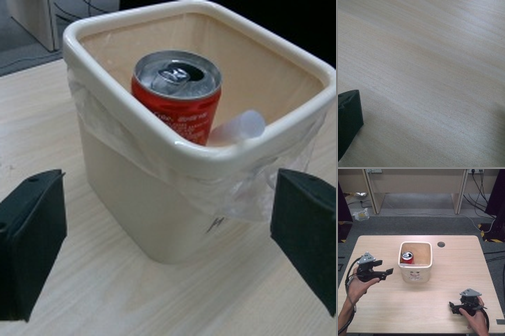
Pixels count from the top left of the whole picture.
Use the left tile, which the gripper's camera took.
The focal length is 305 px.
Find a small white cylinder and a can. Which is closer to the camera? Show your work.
Small white cylinder: at (238, 129), depth ≈ 14.0 cm
Can: at (175, 95), depth ≈ 17.2 cm
Compare the depths: 14.0 < 17.2
Answer: small white cylinder
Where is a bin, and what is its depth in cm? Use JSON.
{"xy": [130, 189], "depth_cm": 22.9}
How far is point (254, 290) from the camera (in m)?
0.26
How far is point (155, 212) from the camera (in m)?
0.22
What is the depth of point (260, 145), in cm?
16.4
